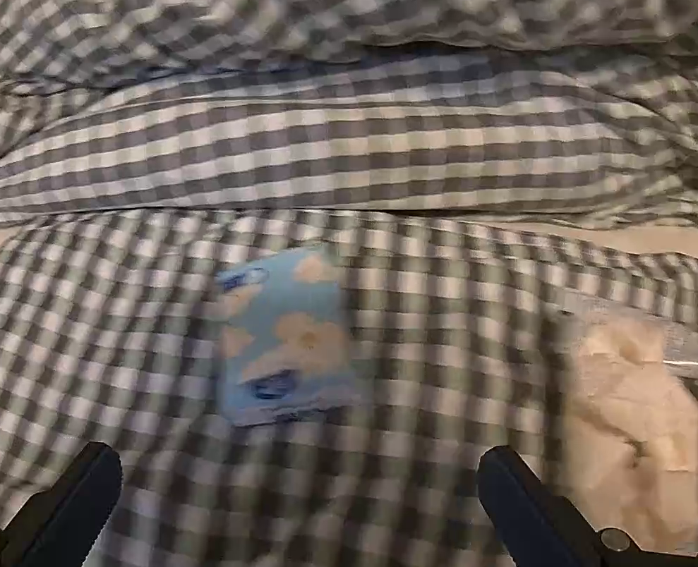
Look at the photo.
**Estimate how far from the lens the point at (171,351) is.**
~0.191 metres

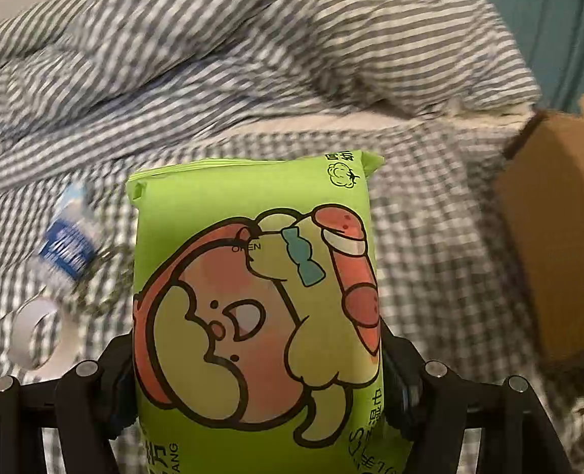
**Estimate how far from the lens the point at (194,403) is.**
~0.069 metres

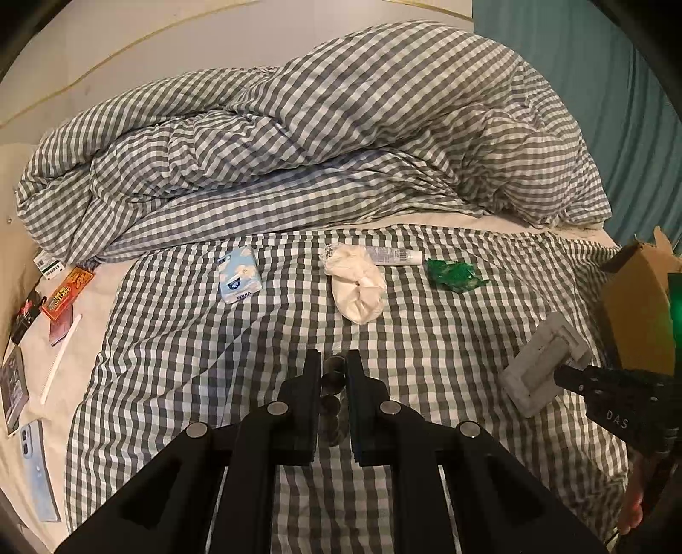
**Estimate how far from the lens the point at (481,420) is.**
~0.204 metres

